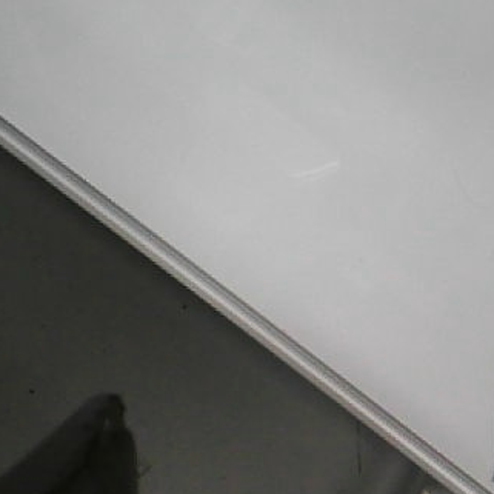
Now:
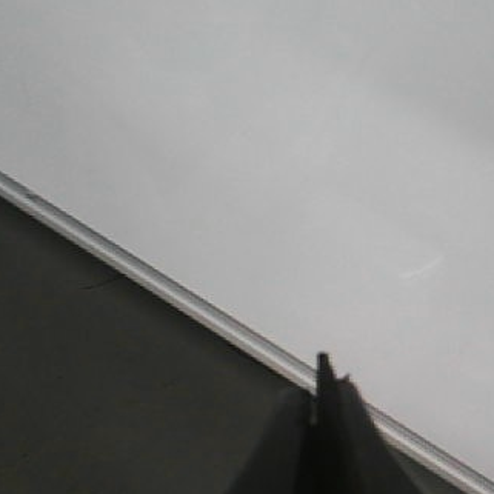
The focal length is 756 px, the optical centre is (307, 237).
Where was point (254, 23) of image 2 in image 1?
out of view
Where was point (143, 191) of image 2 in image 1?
[18, 47]
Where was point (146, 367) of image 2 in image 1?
[18, 237]
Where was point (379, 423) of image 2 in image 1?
[252, 323]
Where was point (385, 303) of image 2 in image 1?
[273, 203]
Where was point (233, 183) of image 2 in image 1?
[121, 52]
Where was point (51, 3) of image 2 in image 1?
out of view
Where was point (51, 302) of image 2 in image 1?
out of view
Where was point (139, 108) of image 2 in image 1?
out of view
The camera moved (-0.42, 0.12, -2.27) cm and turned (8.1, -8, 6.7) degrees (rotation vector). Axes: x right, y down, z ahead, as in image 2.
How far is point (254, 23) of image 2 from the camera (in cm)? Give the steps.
Match in image 1: out of view, so can't triangulate
Depth: about 40.3 cm
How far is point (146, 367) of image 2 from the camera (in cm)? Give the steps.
Match in image 1: (18, 237)
Lens distortion: small
Without the rotation = (18, 237) rotated by (-8.1, 8, -6.7) degrees = (139, 369)
Shift in x = 139 - 146 = -7 px, too small to triangulate
Depth: about 116.4 cm
